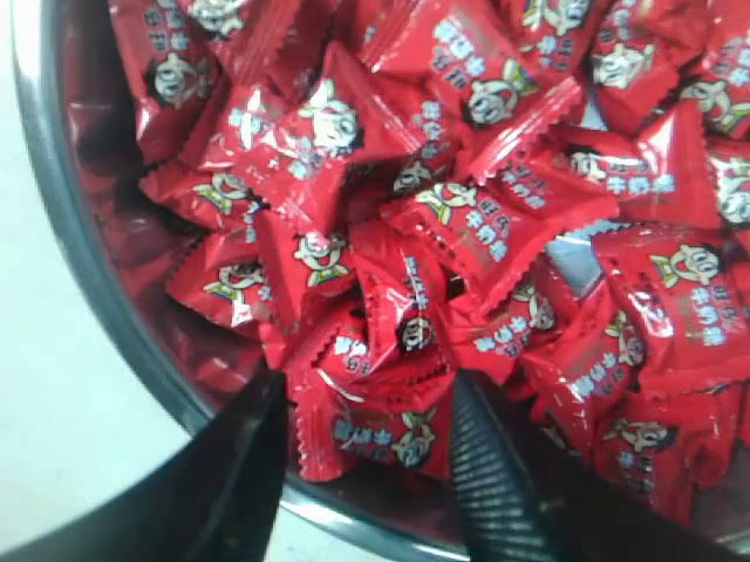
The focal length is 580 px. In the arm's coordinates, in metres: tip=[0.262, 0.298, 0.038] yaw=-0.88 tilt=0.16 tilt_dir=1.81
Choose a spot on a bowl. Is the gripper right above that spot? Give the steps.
Bowl: pixel (394, 514)
Spot straight below the gripper: (386, 347)
Error right in the picture ≈ 0.004 m
Error up in the picture ≈ -0.036 m
Picture right, in the arm's axes = (cos(yaw), sin(yaw)) = (cos(-0.88), sin(-0.88)) = (0.637, -0.771)
Picture up, in the arm's axes = (-sin(yaw), cos(yaw)) = (0.771, 0.637)
Move = error right × picture right + error up × picture up = 0.004 × (0.637, -0.771) + (-0.036) × (0.771, 0.637) = (-0.025, -0.026) m
Goal = tip + move = (0.262, 0.298) + (-0.025, -0.026) = (0.237, 0.272) m
Distance to move = √((-0.025)² + (-0.026)²) = 0.036 m
Lined up (within 0.02 m)? 0.036 ≥ 0.02, so no
